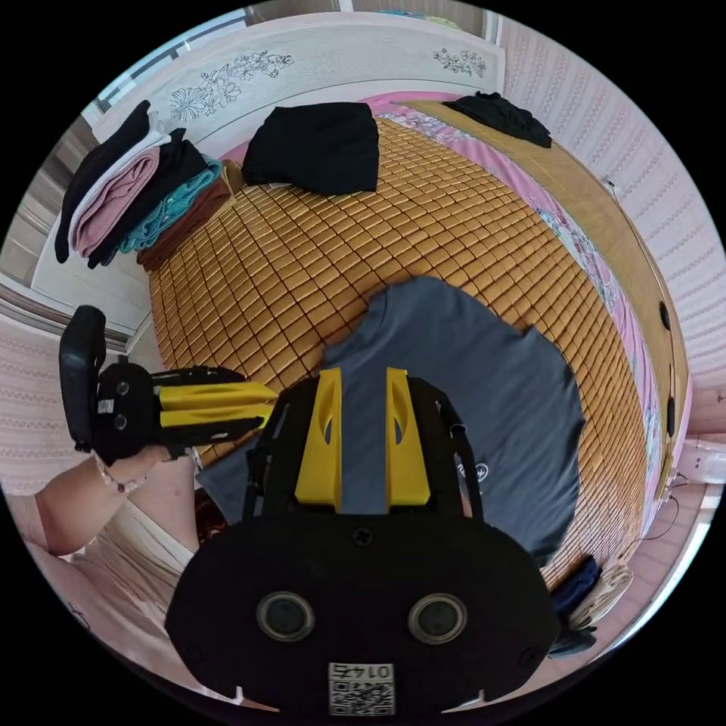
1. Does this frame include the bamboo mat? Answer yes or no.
yes
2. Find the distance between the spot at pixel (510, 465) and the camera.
24.5 centimeters
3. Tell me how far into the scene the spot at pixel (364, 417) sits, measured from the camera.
26.3 centimeters
